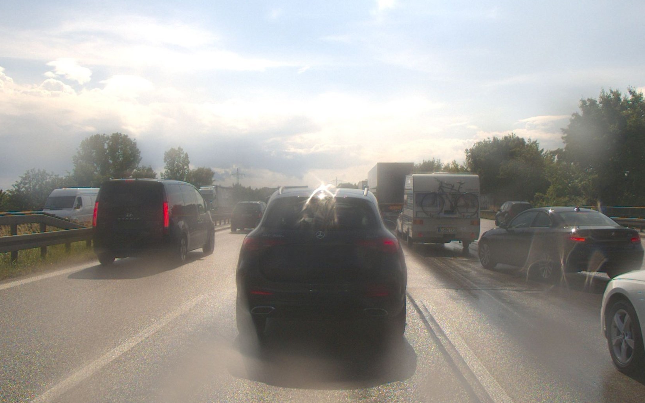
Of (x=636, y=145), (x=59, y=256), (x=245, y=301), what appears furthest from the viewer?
(x=636, y=145)

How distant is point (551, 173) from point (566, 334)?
196 ft

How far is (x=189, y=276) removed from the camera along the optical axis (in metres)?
12.8

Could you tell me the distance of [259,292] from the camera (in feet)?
20.6

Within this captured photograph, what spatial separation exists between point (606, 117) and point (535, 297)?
3790 cm

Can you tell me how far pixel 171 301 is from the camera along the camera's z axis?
9.60 meters

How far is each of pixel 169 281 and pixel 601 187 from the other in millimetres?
40066

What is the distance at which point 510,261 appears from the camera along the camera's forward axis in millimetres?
14138

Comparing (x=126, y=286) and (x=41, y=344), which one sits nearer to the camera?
(x=41, y=344)

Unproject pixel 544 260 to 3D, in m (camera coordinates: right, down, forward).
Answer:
(4.44, 1.12, 12.66)

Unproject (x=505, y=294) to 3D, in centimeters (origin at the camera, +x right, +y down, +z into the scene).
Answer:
(310, 149, 1073)

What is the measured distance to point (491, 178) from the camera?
234ft

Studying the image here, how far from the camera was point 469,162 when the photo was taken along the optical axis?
7731 cm

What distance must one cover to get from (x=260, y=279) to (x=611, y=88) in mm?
45835

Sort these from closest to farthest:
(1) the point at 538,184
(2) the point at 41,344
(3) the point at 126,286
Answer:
(2) the point at 41,344 → (3) the point at 126,286 → (1) the point at 538,184

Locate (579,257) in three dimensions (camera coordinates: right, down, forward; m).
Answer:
(4.69, 0.97, 11.52)

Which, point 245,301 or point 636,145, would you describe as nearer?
point 245,301

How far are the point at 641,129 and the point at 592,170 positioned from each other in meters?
6.38

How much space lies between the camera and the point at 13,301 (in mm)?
9564

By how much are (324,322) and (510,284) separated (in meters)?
6.31

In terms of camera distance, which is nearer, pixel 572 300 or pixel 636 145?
pixel 572 300

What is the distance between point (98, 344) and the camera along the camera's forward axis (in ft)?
22.3

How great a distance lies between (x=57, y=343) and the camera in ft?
22.2
